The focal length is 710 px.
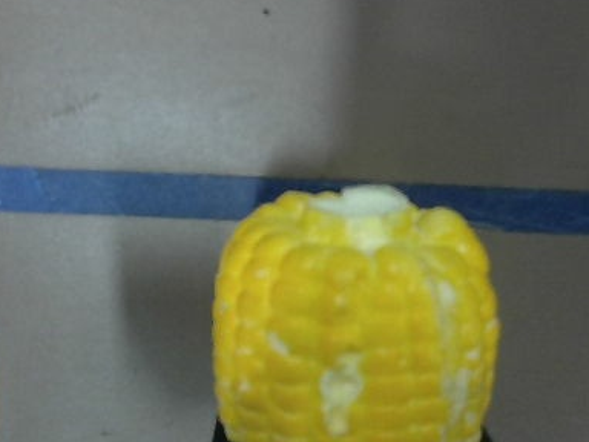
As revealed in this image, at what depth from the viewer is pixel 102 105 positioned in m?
0.17

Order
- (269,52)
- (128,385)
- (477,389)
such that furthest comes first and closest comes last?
(128,385) > (269,52) > (477,389)

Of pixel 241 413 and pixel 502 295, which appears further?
pixel 502 295

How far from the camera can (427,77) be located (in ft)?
0.56

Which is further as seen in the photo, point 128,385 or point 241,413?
point 128,385

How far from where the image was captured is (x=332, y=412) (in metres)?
0.13

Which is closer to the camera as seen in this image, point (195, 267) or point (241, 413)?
point (241, 413)

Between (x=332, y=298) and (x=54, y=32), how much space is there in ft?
0.31

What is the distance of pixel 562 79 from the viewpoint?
17.1 centimetres

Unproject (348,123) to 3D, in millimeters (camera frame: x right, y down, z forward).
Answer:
(13, -24, 173)

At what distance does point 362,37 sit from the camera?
16.8 centimetres

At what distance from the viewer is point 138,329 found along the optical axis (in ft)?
0.61

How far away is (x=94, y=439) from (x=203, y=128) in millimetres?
90

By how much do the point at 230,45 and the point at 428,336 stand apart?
0.08 metres

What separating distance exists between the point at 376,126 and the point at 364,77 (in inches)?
0.49

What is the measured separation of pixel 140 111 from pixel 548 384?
12.8 centimetres

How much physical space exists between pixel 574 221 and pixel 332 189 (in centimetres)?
6.2

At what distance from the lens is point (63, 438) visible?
0.19m

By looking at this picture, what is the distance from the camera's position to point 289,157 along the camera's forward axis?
17.5cm

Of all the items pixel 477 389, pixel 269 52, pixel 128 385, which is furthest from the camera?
pixel 128 385

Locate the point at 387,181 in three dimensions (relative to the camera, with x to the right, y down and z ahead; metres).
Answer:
(0.023, -0.010, 0.177)

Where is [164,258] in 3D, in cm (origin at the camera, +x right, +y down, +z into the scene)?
(-3.3, 1.0, 18.1)

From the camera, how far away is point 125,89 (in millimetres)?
170
